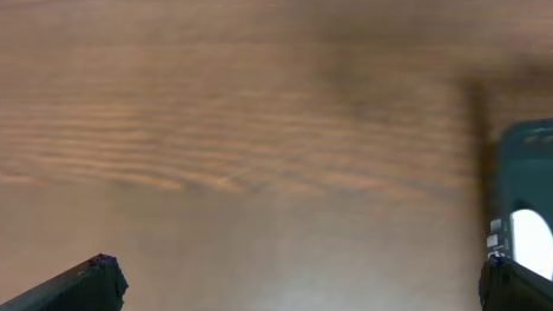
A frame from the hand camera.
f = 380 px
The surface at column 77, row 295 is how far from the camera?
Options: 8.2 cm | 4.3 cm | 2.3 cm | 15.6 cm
8.2 cm
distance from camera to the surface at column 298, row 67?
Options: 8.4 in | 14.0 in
14.0 in
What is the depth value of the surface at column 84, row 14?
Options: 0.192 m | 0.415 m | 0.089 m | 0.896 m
0.415 m
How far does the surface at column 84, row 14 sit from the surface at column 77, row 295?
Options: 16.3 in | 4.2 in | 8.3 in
16.3 in
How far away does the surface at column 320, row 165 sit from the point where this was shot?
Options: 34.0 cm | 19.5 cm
34.0 cm
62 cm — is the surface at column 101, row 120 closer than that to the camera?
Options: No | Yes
Yes
